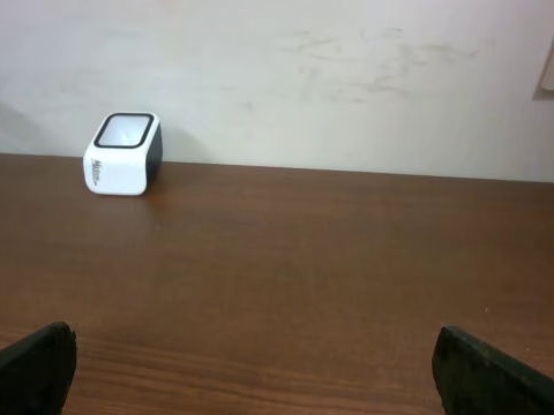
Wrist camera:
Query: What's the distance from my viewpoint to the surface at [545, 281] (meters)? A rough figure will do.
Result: 0.39 m.
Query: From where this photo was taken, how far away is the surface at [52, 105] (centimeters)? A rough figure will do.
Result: The camera is 61 cm from the surface at [52, 105].
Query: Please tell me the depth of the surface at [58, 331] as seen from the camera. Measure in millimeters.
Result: Its depth is about 84 mm.
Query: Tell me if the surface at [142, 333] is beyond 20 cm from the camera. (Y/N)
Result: Y.
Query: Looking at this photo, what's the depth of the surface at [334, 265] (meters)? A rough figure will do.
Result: Somewhere near 0.40 m.
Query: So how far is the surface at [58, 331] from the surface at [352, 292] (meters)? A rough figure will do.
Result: It comes to 0.31 m.
